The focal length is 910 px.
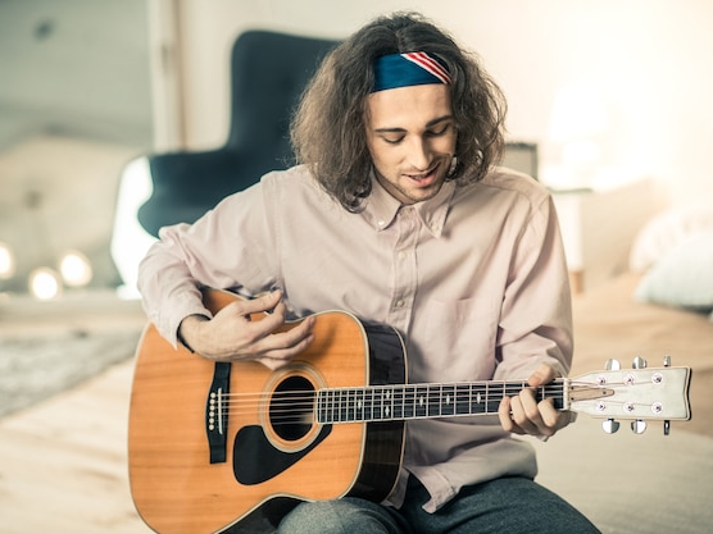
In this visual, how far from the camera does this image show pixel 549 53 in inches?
129

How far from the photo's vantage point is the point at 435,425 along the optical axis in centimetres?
131

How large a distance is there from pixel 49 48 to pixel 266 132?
1.61 meters

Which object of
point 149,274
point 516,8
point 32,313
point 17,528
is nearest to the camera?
point 149,274

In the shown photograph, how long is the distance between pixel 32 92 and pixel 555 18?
2.49 m

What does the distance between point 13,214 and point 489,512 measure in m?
3.63

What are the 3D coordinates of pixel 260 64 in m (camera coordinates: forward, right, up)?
(3.35, -0.35, 0.74)

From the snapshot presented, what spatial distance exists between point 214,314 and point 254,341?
0.51ft

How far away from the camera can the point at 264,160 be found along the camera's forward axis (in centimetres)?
330

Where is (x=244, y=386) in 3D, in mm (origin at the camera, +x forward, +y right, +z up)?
(1346, -165, -175)

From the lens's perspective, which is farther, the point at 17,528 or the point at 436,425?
the point at 17,528

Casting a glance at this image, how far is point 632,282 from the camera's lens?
2.52 meters

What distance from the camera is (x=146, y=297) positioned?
1461 mm

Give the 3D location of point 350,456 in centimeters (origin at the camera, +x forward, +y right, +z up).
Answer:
(123, -1, -25)

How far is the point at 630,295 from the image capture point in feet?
7.97

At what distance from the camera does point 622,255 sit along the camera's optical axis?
271 centimetres

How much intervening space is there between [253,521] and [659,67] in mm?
2400

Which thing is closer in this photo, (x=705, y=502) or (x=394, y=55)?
(x=394, y=55)

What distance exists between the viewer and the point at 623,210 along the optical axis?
2.88 meters

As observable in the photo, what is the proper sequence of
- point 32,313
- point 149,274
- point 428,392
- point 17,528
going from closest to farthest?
1. point 428,392
2. point 149,274
3. point 17,528
4. point 32,313

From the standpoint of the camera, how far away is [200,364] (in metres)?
1.41

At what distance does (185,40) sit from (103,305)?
1307mm

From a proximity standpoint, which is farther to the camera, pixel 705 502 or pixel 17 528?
pixel 17 528
